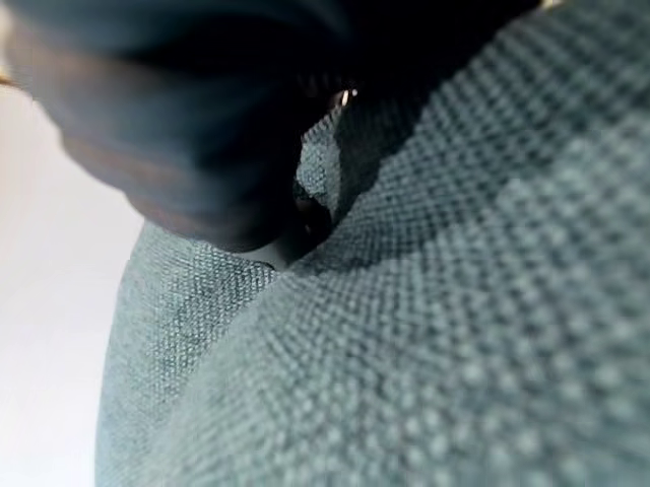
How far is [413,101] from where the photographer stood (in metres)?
0.069

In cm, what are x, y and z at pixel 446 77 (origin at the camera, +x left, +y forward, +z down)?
(-2.7, 6.3, -3.6)

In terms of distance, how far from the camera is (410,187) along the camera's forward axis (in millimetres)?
68

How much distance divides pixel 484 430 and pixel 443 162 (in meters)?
0.047

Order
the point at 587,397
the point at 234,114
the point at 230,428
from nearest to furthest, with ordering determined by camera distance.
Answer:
the point at 587,397
the point at 234,114
the point at 230,428

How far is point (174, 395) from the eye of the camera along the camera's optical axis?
0.116 meters

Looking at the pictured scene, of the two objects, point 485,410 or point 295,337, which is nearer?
point 485,410

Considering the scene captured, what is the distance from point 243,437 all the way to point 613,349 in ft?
0.211

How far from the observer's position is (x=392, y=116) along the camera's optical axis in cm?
7.4

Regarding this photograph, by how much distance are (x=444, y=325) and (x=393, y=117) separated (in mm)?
48

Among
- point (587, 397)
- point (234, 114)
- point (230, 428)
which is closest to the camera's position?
point (587, 397)

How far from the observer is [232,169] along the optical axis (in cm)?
6.1

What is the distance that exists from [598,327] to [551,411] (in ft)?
0.051

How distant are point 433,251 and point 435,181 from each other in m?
0.015

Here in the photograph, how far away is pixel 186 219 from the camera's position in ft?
0.229

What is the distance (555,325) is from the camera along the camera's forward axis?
0.143 feet

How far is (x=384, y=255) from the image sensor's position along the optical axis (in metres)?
0.068

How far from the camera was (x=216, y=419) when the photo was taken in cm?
7.9

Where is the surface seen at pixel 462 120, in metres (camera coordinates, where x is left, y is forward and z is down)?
(-0.029, 0.061, -0.026)

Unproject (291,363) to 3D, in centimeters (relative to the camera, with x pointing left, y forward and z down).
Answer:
(0.4, 7.0, 2.3)

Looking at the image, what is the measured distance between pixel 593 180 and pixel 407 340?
35 millimetres

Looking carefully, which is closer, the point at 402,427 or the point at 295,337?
the point at 402,427
